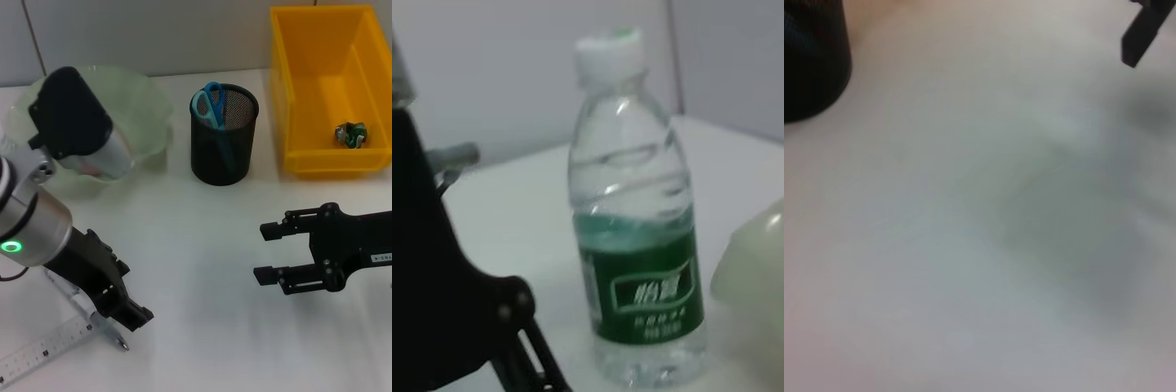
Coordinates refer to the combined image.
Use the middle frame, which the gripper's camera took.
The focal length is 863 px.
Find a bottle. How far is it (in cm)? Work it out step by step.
Position in the image: (639, 262)
Edges: (611, 35), (652, 388)
Apparent size = sqrt((652 - 611)^2 + (388 - 35)^2) = 355 px
Actual size ≈ 17.4 cm
Distance = focal length * actual size / apparent size = 863 * 17.4 / 355 = 42.3 cm
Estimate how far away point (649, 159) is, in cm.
40.0
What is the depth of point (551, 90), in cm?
84.5
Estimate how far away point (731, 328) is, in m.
0.486
